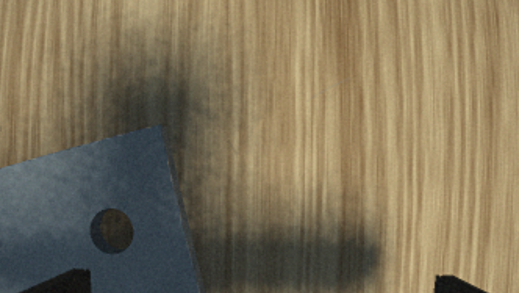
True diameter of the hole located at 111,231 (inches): 0.7
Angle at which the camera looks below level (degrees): 87
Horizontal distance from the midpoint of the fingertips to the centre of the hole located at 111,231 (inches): 2.4
